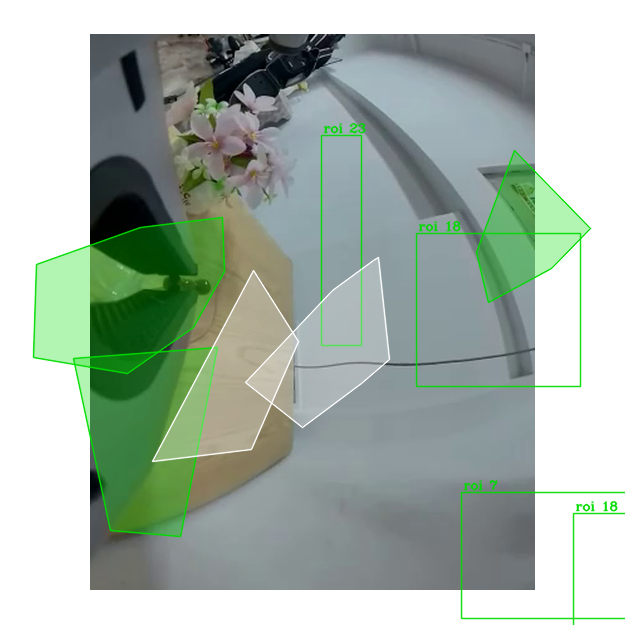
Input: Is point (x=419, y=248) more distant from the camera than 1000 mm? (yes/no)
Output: No.
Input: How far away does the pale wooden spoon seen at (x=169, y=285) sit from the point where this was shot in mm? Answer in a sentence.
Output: The depth of the pale wooden spoon seen at (x=169, y=285) is 91 mm.
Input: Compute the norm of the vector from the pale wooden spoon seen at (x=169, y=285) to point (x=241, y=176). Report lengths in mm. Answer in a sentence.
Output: The real-world distance between the pale wooden spoon seen at (x=169, y=285) and point (x=241, y=176) is approximately 171 mm.
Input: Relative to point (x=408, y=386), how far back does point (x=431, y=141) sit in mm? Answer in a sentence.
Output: Relative to the camera, point (x=431, y=141) is deeper than point (x=408, y=386) by 143 mm.
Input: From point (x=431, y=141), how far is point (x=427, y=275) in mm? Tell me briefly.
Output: From point (x=431, y=141) to point (x=427, y=275) it is 841 mm.
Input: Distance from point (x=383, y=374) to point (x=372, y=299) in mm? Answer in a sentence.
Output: A string stretched from point (x=372, y=299) to point (x=383, y=374) would measure 265 mm.
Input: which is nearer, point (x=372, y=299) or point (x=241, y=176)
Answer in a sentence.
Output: Of point (x=372, y=299) and point (x=241, y=176), the one in front from the camera's view is point (x=241, y=176).
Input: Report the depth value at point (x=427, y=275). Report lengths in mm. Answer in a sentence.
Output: Seen from the camera, point (x=427, y=275) lies at a depth of 659 mm.
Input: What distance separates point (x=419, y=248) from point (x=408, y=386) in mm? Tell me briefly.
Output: The distance separating point (x=419, y=248) and point (x=408, y=386) is roughly 511 mm.
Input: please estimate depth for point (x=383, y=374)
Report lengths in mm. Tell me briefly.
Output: The range from the camera to point (x=383, y=374) is 631 mm.
